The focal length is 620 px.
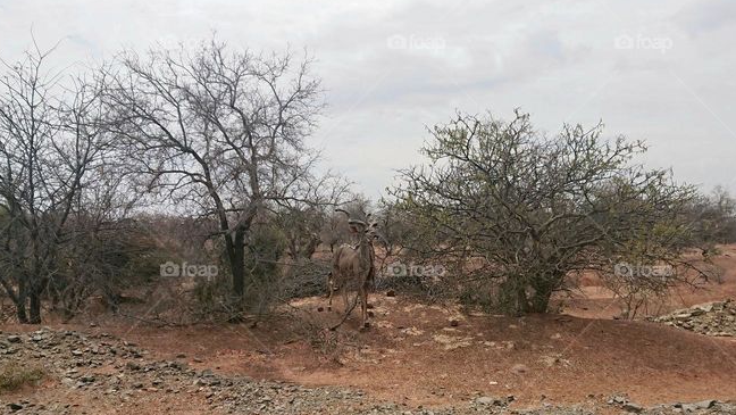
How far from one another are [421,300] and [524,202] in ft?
12.3

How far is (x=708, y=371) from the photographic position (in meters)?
9.21

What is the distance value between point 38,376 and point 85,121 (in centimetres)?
596

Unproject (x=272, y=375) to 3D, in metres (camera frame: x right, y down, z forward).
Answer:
(-1.41, 2.48, 9.04)

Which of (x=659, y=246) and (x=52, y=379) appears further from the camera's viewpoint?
(x=659, y=246)

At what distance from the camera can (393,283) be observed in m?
16.3

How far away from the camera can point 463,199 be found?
11532 mm

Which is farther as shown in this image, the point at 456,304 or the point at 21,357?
the point at 456,304

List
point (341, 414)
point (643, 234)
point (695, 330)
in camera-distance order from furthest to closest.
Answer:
point (695, 330) > point (643, 234) > point (341, 414)

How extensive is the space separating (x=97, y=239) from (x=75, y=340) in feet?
10.6

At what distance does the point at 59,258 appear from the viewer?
12609 mm

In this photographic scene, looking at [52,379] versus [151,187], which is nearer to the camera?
[52,379]

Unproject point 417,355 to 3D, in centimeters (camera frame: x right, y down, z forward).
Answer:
(82, 244, 1003)

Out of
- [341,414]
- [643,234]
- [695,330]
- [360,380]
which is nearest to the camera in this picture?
[341,414]

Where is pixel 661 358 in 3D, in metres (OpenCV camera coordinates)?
(4.71, 2.43, 9.59)

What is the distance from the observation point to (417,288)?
586 inches

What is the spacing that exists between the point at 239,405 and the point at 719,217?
20250 mm

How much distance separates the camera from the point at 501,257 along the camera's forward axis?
438 inches

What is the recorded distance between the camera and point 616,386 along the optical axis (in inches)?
332

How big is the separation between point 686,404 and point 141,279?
471 inches

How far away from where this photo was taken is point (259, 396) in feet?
26.2

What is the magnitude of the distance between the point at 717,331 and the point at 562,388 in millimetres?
9401

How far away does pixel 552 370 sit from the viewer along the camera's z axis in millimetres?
9052
